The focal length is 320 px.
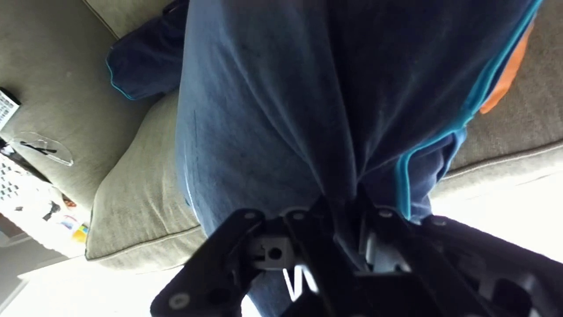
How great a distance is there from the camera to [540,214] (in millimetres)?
540

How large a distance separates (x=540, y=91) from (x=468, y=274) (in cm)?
44.8

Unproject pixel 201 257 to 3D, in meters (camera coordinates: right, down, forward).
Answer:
(-0.026, 0.030, 0.100)

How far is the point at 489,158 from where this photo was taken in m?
0.469

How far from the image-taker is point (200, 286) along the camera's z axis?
0.291 ft

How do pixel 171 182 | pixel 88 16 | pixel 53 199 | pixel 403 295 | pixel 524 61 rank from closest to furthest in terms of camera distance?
pixel 403 295, pixel 524 61, pixel 171 182, pixel 88 16, pixel 53 199

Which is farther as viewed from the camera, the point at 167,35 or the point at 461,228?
the point at 167,35

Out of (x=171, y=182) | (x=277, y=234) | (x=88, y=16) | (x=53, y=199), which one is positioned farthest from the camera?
(x=53, y=199)

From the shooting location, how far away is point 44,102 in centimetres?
76.7

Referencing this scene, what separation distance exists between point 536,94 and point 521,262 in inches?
17.47

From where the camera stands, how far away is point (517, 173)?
0.473m

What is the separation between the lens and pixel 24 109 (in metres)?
0.757

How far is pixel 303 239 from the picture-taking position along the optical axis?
0.361ft

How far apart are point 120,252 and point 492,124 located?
2.624 feet

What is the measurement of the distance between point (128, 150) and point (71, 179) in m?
0.177

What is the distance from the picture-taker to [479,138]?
1.537 feet

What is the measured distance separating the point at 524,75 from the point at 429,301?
48.6cm

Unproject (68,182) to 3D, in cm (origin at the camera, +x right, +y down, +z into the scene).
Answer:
(-57.7, 5.9, 86.6)

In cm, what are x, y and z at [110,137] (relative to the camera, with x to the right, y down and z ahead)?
(-45.8, -6.0, 85.3)

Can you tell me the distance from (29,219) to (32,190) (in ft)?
0.651

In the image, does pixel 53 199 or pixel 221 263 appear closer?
pixel 221 263

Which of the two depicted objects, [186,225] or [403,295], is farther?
[186,225]

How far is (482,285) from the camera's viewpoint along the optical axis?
0.105 meters
